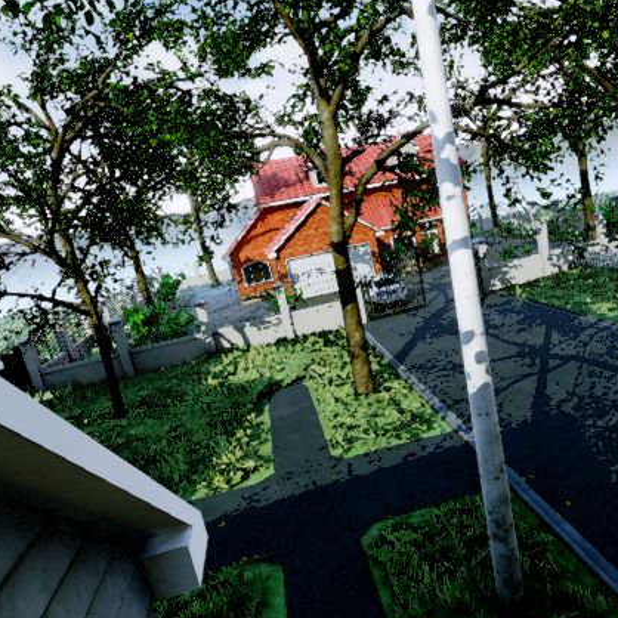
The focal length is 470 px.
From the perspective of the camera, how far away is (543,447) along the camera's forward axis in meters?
8.82

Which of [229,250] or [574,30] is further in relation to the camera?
[229,250]

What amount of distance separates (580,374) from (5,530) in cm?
1242

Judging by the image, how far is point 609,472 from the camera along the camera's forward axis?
7.62 meters

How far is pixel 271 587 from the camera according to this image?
7106 millimetres

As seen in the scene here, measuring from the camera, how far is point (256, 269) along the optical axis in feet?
111

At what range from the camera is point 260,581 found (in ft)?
23.8

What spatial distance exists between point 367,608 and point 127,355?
1631 cm

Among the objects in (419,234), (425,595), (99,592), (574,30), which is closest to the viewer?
(99,592)

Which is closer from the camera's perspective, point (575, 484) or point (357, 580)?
point (357, 580)

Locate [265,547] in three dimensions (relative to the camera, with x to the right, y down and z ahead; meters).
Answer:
(-0.67, 3.91, 7.98)

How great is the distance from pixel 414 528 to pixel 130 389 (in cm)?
1356

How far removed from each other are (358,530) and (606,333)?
1053cm

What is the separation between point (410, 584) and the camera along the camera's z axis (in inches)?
254

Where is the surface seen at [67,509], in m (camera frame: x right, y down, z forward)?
(-1.04, 0.87, 2.24)

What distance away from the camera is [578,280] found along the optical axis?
19354 millimetres

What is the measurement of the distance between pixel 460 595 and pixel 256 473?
209 inches

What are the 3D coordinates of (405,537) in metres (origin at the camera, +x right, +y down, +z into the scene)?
(1.51, 3.50, 7.18)

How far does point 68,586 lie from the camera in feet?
7.24

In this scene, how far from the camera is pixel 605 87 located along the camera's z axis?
19.6 metres

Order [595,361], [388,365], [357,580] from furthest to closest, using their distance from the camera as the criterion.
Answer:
[388,365] → [595,361] → [357,580]

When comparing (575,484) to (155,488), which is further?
(575,484)

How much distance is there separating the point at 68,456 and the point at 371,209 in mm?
32827
